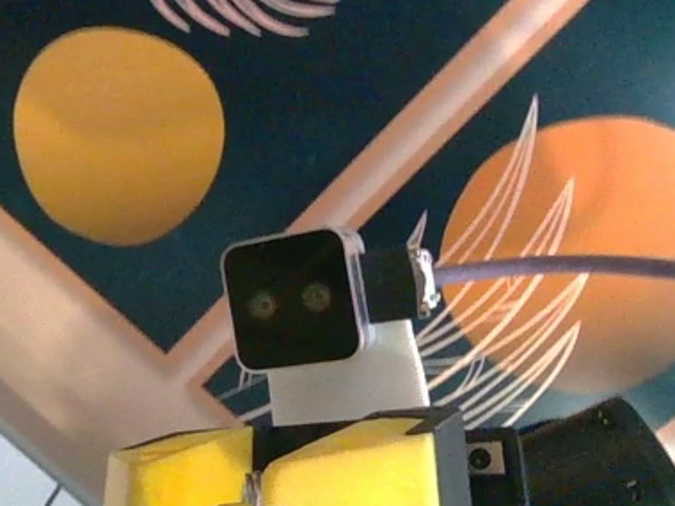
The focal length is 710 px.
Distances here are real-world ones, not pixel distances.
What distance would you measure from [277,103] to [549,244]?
0.811 ft

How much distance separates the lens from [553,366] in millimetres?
622

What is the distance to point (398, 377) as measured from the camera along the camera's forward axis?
22.1cm

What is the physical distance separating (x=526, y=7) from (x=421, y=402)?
41.8cm

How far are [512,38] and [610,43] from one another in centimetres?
7.1

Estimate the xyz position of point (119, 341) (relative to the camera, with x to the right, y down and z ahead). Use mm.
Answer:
(-195, 79, 608)

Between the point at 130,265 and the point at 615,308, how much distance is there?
1.337 ft

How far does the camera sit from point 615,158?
581 millimetres

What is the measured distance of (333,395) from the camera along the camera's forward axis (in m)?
0.222

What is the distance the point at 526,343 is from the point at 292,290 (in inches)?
17.17

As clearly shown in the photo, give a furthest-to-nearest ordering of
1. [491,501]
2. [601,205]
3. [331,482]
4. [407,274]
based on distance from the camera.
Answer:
[601,205] → [407,274] → [491,501] → [331,482]

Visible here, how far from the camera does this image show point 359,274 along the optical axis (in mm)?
221

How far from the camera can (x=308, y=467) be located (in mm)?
127

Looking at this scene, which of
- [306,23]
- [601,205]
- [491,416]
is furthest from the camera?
[491,416]

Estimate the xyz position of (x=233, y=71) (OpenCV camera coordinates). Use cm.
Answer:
(-8.3, -14.3, 55.8)

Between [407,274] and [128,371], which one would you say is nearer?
[407,274]

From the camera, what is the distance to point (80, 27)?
0.547 metres

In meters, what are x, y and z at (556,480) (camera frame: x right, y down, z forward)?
(0.076, 0.080, 0.254)

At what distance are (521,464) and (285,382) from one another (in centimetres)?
7.6

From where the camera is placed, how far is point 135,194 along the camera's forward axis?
579 millimetres

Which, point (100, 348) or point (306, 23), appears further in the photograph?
point (100, 348)

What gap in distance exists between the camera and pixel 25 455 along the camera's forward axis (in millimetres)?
533
